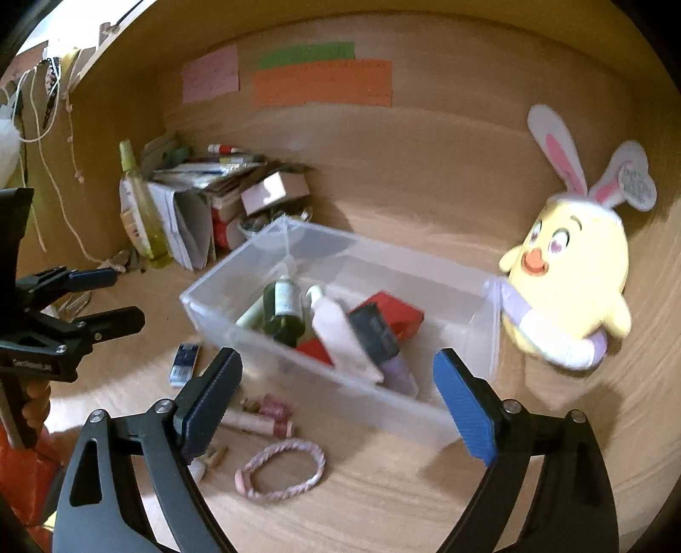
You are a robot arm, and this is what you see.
From the viewpoint of this photo, the spot at pixel [221, 398] is nine centimetres away.
The distance between the lens and the spot at pixel [183, 162] is thirty-eight centimetres.
In this image, the depth of the spot at pixel [545, 332] is roughly seventeen centimetres.
Between the spot at pixel [355, 401] and the spot at pixel [265, 109], the distance is forty centimetres.
The spot at pixel [265, 109] is at a depth of thirty-three centimetres.
The spot at pixel [487, 185] is at a depth of twenty-eight centimetres.
